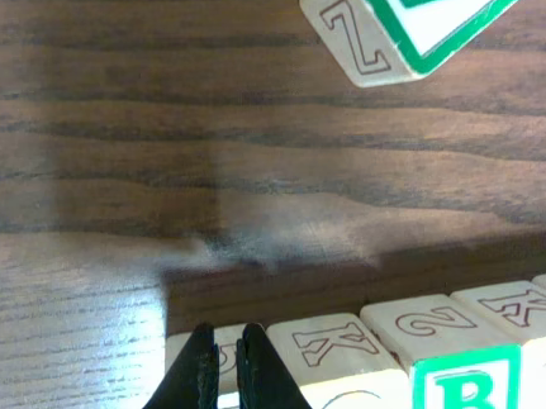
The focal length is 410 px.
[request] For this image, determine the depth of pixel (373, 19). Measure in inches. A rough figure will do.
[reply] 3
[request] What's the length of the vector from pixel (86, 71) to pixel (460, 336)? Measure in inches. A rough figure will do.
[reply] 5
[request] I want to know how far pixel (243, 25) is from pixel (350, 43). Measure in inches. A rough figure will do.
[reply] 1
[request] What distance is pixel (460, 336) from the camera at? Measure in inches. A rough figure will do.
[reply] 5
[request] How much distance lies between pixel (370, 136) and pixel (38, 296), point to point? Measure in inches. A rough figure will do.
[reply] 4
